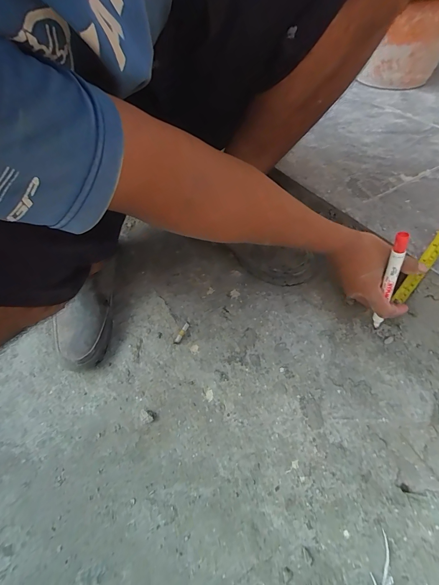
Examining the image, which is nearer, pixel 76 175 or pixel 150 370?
pixel 76 175

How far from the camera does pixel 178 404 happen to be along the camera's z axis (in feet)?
1.626

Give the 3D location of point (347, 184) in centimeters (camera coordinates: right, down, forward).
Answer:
(22.9, -19.4, 55.2)

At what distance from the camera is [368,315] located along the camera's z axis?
0.515 m

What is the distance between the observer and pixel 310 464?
0.432 metres

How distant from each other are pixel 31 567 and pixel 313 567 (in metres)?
0.352

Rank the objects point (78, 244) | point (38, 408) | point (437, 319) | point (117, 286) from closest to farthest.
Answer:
1. point (78, 244)
2. point (437, 319)
3. point (38, 408)
4. point (117, 286)

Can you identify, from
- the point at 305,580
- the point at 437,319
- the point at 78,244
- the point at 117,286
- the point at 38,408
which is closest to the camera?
the point at 78,244

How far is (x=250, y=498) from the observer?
420 mm

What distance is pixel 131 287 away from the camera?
587 millimetres

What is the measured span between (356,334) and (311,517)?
267mm

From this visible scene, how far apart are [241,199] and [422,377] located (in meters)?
0.399

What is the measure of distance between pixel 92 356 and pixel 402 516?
0.497 meters

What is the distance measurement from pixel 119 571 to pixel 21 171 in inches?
18.19

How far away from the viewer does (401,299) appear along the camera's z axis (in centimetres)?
46.7

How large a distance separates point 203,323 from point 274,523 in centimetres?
29.6

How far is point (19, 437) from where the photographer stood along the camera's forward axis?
1.571ft

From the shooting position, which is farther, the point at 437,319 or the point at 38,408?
the point at 38,408

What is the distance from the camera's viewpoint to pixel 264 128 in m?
0.409

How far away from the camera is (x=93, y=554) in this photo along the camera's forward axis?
15.37 inches

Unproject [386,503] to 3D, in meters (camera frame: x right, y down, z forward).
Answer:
(0.223, 0.282, 0.413)

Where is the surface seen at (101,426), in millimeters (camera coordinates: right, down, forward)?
(-184, 208, 481)
